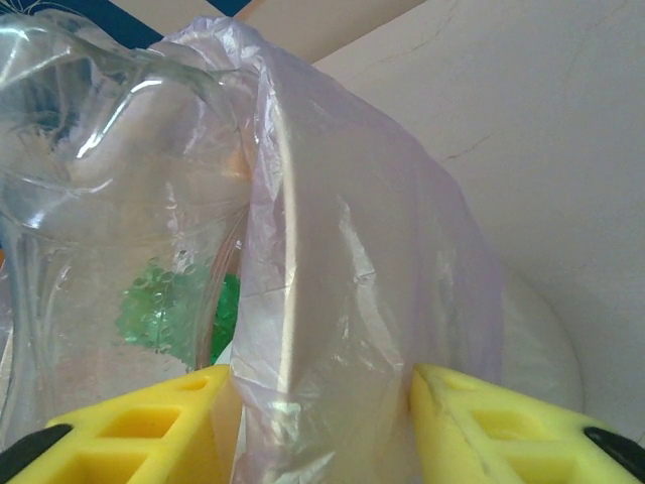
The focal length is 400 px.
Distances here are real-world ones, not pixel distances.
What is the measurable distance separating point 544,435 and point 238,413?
62 millimetres

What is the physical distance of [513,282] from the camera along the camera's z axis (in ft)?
1.08

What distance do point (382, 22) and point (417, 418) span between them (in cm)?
59.6

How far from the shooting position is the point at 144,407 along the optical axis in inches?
2.80

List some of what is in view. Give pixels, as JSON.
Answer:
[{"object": "bin", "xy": [333, 303]}]

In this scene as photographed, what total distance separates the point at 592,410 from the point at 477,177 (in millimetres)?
212

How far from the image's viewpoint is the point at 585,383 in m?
0.28

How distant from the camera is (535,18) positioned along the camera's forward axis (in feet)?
1.25

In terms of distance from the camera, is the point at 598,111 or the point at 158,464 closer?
the point at 158,464

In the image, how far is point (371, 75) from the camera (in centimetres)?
52.8

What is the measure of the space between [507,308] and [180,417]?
31.6 centimetres

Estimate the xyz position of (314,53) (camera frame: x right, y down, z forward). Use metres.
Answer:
(-0.009, -0.306, 0.641)

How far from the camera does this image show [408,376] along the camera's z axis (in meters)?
0.09

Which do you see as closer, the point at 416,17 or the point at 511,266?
the point at 511,266

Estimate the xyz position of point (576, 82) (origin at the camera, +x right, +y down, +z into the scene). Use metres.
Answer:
(0.221, -0.138, 0.338)

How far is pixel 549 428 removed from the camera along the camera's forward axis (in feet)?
0.21

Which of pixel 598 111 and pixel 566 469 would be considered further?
pixel 598 111

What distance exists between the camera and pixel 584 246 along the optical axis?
30.2 cm
